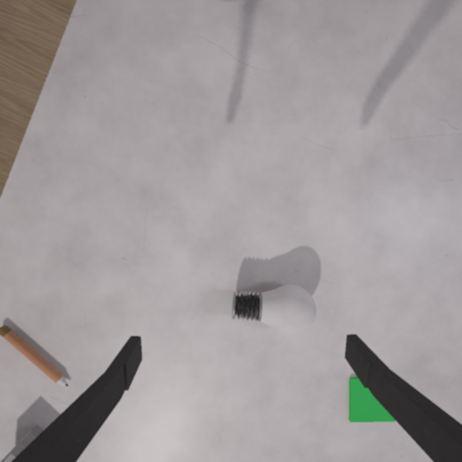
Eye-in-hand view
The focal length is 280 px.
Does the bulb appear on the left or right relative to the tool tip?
Right, I think.
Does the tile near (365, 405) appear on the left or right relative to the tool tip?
Right, I think.
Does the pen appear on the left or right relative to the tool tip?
Left, I think.
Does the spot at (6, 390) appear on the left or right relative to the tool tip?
Left, I think.
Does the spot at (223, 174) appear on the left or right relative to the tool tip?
Left, I think.
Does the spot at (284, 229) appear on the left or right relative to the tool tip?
Right, I think.
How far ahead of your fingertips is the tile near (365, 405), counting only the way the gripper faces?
11.0cm from the fingertips.
